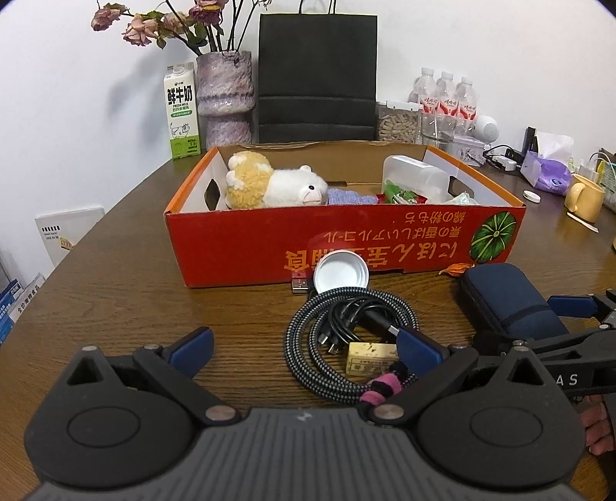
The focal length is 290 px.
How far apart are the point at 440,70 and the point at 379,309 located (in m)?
0.74

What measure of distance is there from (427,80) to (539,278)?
0.58 metres

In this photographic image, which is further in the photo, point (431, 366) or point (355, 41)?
point (355, 41)

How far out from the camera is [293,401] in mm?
157

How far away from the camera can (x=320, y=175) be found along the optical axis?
0.42 m

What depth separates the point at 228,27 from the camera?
49.3 centimetres

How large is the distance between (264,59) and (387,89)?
328 millimetres

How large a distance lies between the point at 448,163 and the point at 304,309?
1.016 feet

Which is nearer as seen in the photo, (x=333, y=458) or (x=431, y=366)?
(x=333, y=458)

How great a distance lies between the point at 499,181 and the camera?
52.0 cm

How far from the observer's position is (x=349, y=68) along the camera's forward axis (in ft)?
1.68

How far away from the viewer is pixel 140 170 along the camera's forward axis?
2.416ft

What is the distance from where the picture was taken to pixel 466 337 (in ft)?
0.63

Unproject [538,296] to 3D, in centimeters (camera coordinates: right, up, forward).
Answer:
(19.5, -3.3, 18.2)

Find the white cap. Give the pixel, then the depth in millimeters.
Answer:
(341,276), 220 millimeters

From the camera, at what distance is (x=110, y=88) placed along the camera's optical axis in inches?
22.84

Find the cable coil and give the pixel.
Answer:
[346,339]

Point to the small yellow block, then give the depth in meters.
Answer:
(371, 358), 0.158 meters

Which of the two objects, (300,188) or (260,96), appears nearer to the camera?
(300,188)

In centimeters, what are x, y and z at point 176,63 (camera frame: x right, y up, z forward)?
(-34.1, 51.2, 57.3)
